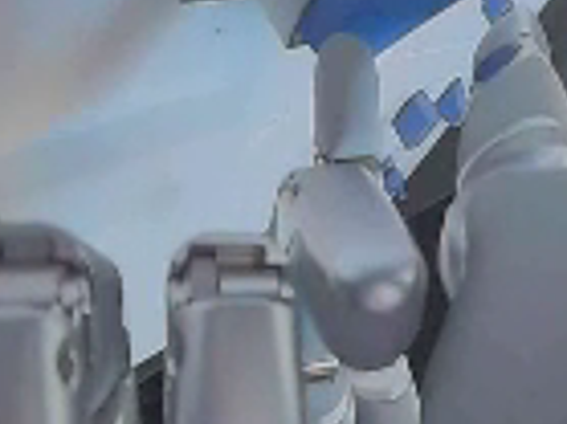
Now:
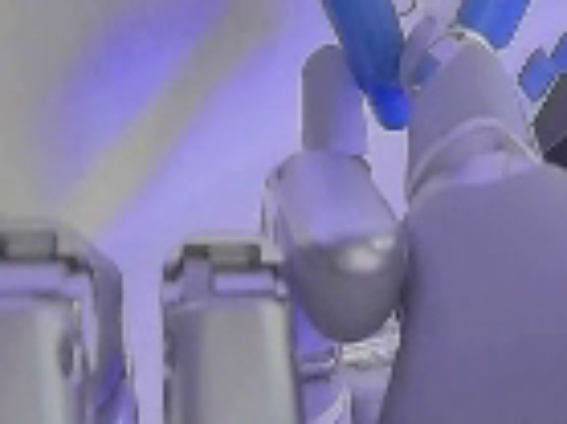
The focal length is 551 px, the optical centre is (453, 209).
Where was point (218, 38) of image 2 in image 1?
out of view
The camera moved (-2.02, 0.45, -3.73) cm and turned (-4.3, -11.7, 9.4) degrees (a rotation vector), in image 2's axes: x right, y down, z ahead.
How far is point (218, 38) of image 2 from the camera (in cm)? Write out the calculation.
In image 1: out of view, so can't triangulate
Estimated depth ≈ 12.9 cm
